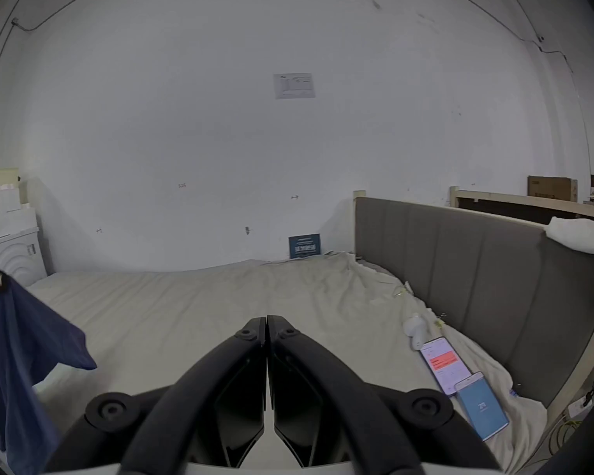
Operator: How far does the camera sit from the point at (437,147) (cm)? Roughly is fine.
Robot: The depth is 126 cm.
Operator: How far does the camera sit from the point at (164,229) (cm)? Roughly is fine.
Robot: The depth is 109 cm.
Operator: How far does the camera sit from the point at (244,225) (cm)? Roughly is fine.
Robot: The depth is 116 cm.
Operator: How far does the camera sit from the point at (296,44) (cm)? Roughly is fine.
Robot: The depth is 98 cm.
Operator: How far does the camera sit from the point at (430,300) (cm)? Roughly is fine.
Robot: The depth is 56 cm.
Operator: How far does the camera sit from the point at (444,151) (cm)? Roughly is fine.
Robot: The depth is 127 cm.
